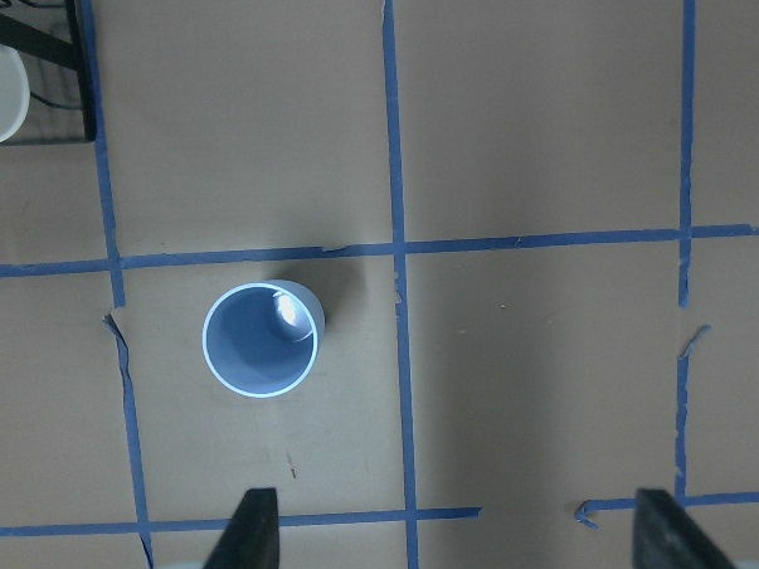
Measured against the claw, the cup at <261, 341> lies left.
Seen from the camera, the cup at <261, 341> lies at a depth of 48.4 cm.
